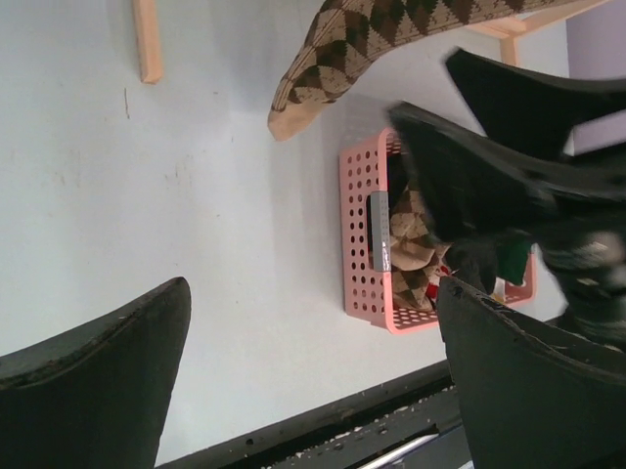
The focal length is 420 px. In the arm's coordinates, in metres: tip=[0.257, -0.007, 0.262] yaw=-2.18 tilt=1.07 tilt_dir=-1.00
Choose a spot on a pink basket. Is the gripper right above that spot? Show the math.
Pink basket: at (368, 278)
Where the gripper would land: (144, 272)
Gap right in the picture ≈ 0.207 m
Gap up in the picture ≈ -0.008 m
Picture right, in the arm's axes = (cos(yaw), sin(yaw)) = (cos(-2.18), sin(-2.18)) = (-0.572, -0.820)
Picture up, in the arm's axes = (-sin(yaw), cos(yaw)) = (0.820, -0.572)
Move = gap right × picture right + gap up × picture up = 0.207 × (-0.572, -0.820) + (-0.008) × (0.820, -0.572) = (-0.125, -0.165) m
New position = tip + move = (0.257, -0.007) + (-0.125, -0.165) = (0.132, -0.172) m
Length of the move = √((-0.125)² + (-0.165)²) = 0.207 m
Lined up (within 0.02 m)? 0.207 ≥ 0.02, so no
